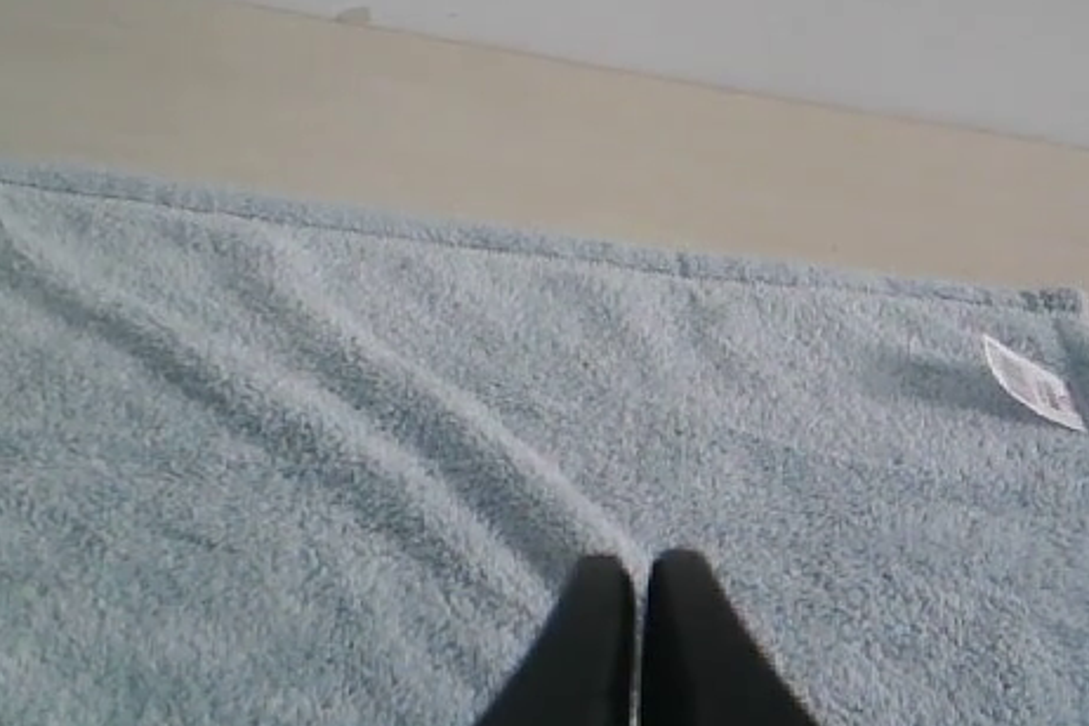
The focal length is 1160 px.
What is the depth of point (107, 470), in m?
0.360
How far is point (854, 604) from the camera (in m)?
0.355
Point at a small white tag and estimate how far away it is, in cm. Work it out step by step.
Location: (1024, 380)
Opposite edges: (986, 354), (1078, 415)
Span in pixels = √((1078 − 986)² + (415 − 354)²) = 110 px
Physical span ≈ 4.3 cm
Distance from the camera = focal length × physical span ÷ span in pixels = 1160 × 4.3 ÷ 110 = 45.3 cm
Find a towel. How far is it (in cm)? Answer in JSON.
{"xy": [265, 467], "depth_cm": 37.1}
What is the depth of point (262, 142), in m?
0.545
